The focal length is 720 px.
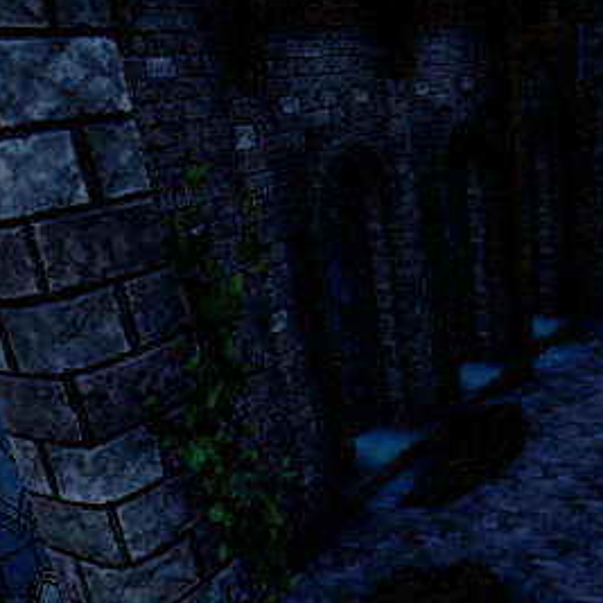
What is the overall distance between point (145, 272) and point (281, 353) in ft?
20.6

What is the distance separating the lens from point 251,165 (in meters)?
8.06

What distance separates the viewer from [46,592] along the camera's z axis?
6341 millimetres

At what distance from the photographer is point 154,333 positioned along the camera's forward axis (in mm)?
2120

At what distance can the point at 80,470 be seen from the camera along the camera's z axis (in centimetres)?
199

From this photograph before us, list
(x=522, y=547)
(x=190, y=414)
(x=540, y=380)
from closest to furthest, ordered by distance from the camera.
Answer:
(x=190, y=414) → (x=522, y=547) → (x=540, y=380)

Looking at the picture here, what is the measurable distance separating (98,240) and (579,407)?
1129 centimetres

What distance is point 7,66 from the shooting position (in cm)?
183

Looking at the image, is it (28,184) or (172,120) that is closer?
(28,184)

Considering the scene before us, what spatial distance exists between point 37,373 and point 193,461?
50 centimetres

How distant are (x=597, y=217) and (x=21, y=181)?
1626cm

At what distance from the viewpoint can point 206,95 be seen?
768cm

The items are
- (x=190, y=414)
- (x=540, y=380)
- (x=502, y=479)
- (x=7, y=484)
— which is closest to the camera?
(x=190, y=414)

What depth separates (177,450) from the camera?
2070 millimetres

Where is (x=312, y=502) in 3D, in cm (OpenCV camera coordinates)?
(14, 256, 876)

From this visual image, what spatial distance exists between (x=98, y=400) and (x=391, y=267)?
27.5ft

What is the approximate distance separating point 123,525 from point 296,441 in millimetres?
6643

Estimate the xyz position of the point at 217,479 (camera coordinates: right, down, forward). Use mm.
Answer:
(-266, 575, 2226)

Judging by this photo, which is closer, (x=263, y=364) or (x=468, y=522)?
(x=263, y=364)

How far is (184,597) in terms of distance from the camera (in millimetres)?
2149

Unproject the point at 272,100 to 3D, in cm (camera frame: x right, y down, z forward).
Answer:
(-32, -204, 845)

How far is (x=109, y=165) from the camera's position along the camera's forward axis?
80.2 inches
